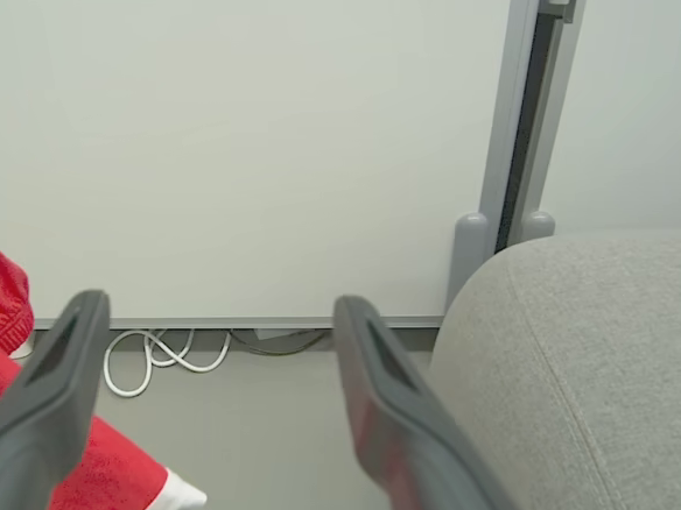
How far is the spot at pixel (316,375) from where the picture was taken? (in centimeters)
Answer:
84.4
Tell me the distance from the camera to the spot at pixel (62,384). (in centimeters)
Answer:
7.5
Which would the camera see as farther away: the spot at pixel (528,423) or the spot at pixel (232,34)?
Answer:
spot at pixel (232,34)
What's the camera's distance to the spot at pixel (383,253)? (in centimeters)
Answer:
79.7
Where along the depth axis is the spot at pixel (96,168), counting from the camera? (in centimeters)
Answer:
70.0
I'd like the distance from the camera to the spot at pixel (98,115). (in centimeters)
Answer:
66.9
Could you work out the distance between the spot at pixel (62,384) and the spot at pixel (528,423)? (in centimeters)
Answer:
32.4
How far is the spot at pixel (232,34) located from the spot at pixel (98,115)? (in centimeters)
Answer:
19.3
